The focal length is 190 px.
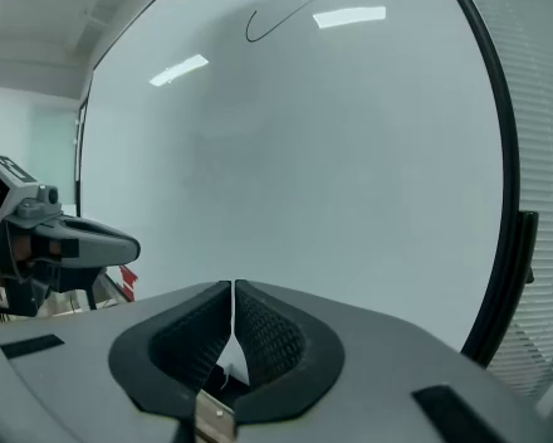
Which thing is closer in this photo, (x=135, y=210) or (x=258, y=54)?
(x=258, y=54)

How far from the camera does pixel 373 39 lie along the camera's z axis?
0.133 metres

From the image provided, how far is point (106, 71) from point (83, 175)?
458 millimetres

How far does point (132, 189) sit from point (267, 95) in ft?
1.173

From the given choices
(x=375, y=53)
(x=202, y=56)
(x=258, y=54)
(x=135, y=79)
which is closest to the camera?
(x=375, y=53)

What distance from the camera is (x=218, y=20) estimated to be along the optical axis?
193mm

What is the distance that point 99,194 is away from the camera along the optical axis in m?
0.451

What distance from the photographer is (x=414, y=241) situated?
0.159 m

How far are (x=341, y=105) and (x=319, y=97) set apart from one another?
0.078 ft

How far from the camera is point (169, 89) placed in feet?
0.844

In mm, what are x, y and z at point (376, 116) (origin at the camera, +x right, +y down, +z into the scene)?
(96, -91, 153)

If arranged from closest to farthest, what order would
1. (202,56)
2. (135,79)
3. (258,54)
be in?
(258,54)
(202,56)
(135,79)

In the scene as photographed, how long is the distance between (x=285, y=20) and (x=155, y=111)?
28.7 centimetres

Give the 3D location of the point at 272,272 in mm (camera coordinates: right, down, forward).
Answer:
(-4, 59, 223)

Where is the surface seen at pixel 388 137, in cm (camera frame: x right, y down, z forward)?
(10.4, -7.0, 15.2)

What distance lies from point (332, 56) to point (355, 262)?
0.687 feet

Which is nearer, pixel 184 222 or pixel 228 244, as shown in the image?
pixel 228 244

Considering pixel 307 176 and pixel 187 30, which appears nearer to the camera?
pixel 307 176

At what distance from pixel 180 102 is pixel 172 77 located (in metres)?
0.069

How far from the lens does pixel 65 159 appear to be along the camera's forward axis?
177.0cm

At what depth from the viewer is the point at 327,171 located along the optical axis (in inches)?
7.11

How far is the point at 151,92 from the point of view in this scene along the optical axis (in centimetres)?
28.0

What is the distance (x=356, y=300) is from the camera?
18.8 cm
